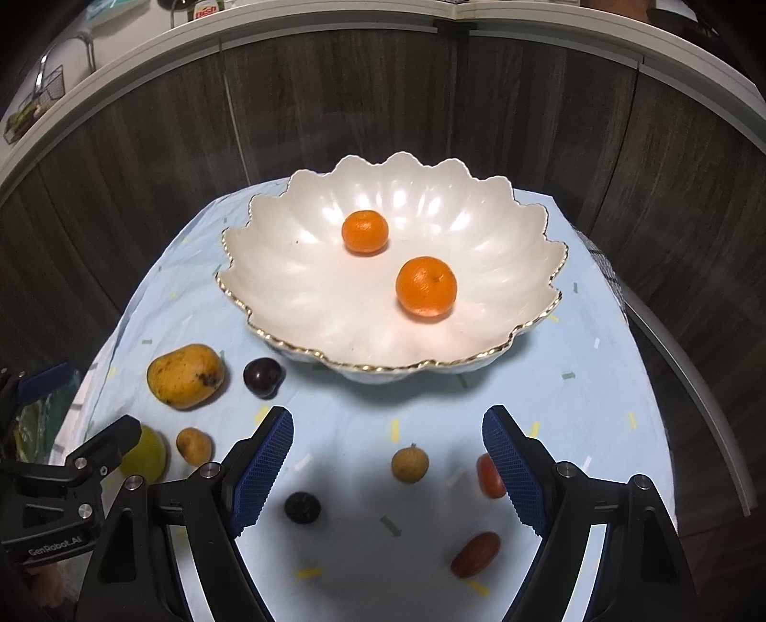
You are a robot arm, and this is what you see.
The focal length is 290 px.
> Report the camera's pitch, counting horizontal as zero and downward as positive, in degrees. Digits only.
48
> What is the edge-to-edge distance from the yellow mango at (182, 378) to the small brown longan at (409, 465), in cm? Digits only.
13
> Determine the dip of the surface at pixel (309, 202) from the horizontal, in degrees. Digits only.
56
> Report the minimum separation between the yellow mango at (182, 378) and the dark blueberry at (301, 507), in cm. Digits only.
9
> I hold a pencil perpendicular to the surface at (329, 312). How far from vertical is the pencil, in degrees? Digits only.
3
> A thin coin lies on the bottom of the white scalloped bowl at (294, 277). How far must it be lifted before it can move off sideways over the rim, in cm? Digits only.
6
